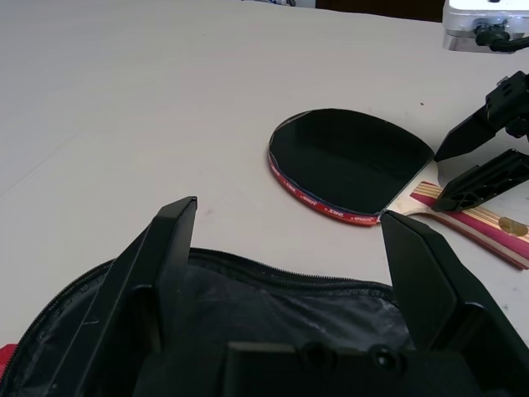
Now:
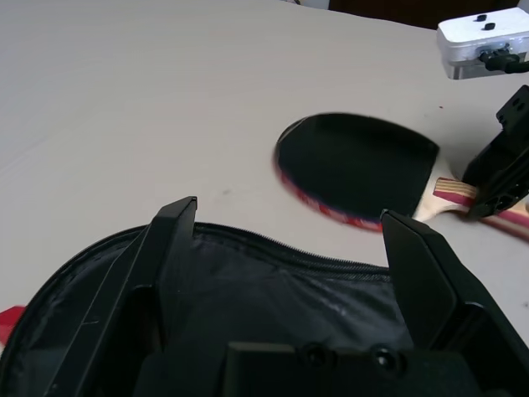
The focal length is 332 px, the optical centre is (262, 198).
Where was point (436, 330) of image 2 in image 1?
on the gripper
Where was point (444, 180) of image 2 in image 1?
[426, 184]
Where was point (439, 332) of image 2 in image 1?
on the gripper
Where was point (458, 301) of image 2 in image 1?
on the gripper
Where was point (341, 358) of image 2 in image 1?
on the gripper
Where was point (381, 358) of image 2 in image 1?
on the gripper
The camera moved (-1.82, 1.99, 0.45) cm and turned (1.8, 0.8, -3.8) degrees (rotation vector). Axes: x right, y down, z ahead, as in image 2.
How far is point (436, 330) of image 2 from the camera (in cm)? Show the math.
Same point in image 1: it moves with the camera, so can't triangulate
Estimated depth ≈ 8.5 cm
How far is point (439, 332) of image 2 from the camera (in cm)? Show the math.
Same point in image 1: it moves with the camera, so can't triangulate
Estimated depth ≈ 8.4 cm
